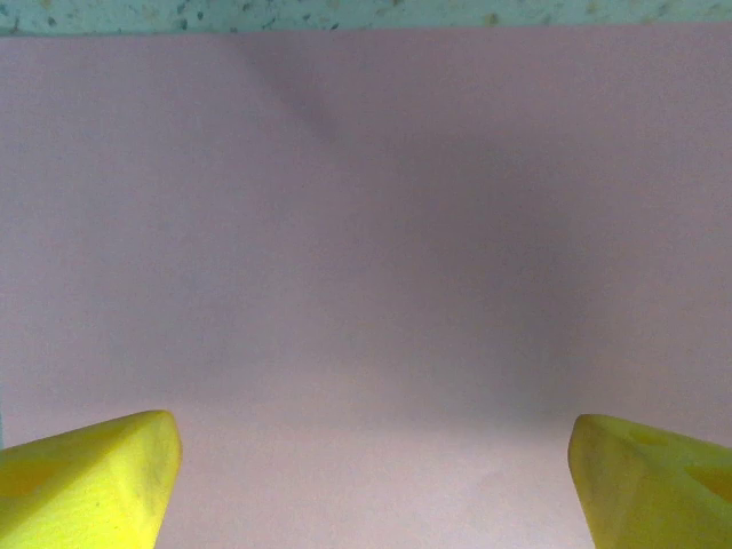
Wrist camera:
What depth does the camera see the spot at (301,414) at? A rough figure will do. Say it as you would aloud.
One hundred seventeen millimetres
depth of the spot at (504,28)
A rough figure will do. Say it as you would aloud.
One hundred two millimetres
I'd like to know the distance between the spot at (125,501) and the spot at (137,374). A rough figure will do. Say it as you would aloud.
Forty-eight millimetres
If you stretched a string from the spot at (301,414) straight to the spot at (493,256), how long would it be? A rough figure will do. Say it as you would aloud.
Sixty-four millimetres
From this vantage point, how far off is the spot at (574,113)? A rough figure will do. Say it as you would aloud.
One hundred three millimetres
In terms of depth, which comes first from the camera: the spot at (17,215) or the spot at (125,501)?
The spot at (125,501)
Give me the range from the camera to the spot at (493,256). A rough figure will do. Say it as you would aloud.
One hundred nine millimetres
